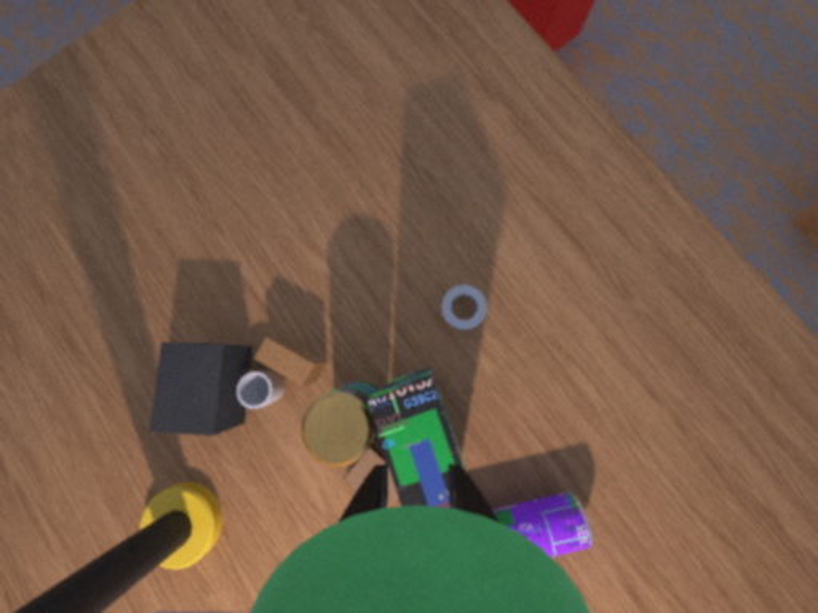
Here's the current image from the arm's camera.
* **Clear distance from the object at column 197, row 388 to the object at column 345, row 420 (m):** 0.111 m
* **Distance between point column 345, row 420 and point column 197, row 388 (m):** 0.185 m
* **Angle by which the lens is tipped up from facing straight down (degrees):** 8°
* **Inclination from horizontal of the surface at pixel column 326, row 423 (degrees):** 0°
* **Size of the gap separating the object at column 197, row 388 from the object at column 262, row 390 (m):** 0.007 m
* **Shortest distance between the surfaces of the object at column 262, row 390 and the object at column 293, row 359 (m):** 0.012 m
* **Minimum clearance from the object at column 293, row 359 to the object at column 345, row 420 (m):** 0.032 m
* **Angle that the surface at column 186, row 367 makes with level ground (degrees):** 0°
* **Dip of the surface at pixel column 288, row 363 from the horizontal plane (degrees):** 1°
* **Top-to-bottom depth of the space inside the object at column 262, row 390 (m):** 0.038 m
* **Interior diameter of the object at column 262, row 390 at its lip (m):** 0.035 m
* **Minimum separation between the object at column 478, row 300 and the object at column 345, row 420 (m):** 0.117 m
